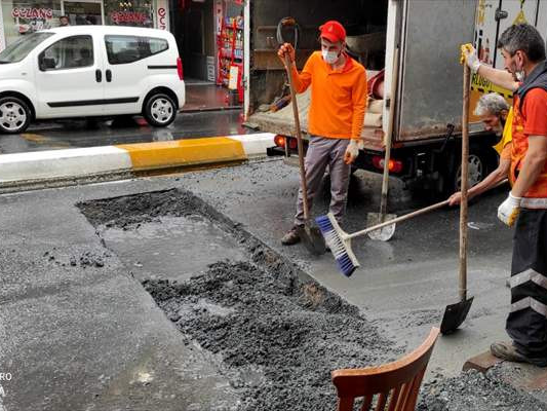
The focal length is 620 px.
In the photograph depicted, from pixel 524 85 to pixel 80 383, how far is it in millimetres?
2924

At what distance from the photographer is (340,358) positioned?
12.0 feet

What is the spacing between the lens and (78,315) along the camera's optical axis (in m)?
4.29

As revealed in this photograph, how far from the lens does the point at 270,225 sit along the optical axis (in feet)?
20.4

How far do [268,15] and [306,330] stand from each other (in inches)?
182

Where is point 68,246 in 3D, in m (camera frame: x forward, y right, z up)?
(5.65, -1.85, -0.37)

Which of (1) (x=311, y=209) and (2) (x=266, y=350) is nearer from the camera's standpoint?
(2) (x=266, y=350)

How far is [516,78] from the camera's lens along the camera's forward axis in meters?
3.72

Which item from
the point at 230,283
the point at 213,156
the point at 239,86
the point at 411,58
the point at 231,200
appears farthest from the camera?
the point at 239,86

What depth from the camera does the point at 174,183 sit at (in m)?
7.84

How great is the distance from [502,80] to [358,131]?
178 cm

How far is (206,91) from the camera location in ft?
60.6

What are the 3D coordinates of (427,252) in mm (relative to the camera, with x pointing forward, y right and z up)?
(5665, 1418, -430)

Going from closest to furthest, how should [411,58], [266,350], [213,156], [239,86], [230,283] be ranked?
[266,350]
[230,283]
[411,58]
[213,156]
[239,86]

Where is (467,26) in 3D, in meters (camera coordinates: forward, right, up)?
(6.25, 1.97, 1.82)

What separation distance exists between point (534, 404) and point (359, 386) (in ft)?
6.15

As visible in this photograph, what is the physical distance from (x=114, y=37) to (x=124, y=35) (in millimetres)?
222

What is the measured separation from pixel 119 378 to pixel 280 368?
0.91 meters

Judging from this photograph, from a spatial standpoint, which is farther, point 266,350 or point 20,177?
point 20,177

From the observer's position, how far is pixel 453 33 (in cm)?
614

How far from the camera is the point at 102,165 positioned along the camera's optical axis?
8.25 meters

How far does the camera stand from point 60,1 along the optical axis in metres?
17.3
